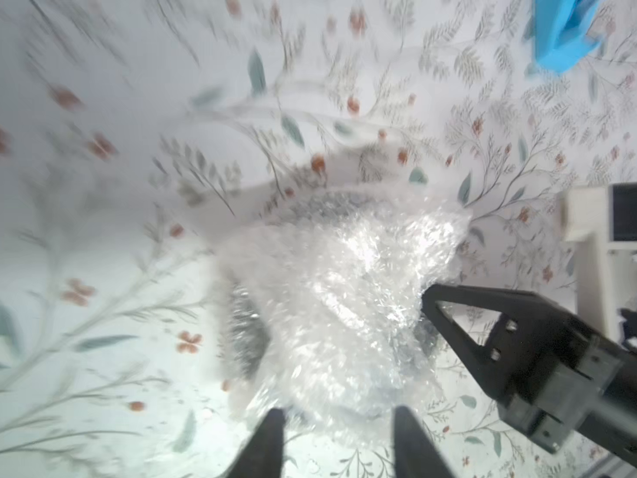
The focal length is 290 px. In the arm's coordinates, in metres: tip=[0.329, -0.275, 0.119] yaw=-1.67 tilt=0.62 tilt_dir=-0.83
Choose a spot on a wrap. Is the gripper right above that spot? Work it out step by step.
Wrap: at (345, 306)
Where the gripper would land: (291, 351)
Offset right in the picture ≈ 0.032 m
Offset up in the picture ≈ 0.022 m
Picture right, in the arm's axes = (cos(yaw), sin(yaw)) = (cos(-1.67), sin(-1.67)) = (-0.099, -0.995)
Picture up, in the arm's axes = (-sin(yaw), cos(yaw)) = (0.995, -0.099)
Move = offset right × picture right + offset up × picture up = 0.032 × (-0.099, -0.995) + 0.022 × (0.995, -0.099) = (0.019, -0.034) m
Goal = tip + move = (0.329, -0.275) + (0.019, -0.034) = (0.348, -0.309) m
Distance to move = √(0.019² + (-0.034)²) = 0.039 m
Lined up (within 0.02 m)? 0.039 ≥ 0.02, so no
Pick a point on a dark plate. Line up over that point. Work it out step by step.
Dark plate: at (244, 335)
Where the gripper would land: (291, 351)
Offset right in the picture ≈ -0.022 m
Offset up in the picture ≈ 0.005 m
Picture right, in the arm's axes = (cos(yaw), sin(yaw)) = (cos(-1.67), sin(-1.67)) = (-0.099, -0.995)
Picture up, in the arm's axes = (-sin(yaw), cos(yaw)) = (0.995, -0.099)
Move = offset right × picture right + offset up × picture up = -0.022 × (-0.099, -0.995) + 0.005 × (0.995, -0.099) = (0.007, 0.021) m
Goal = tip + move = (0.329, -0.275) + (0.007, 0.021) = (0.336, -0.254) m
Distance to move = √(0.007² + 0.021²) = 0.022 m
Lined up to begin with (within 0.02 m)? 0.022 ≥ 0.02, so no
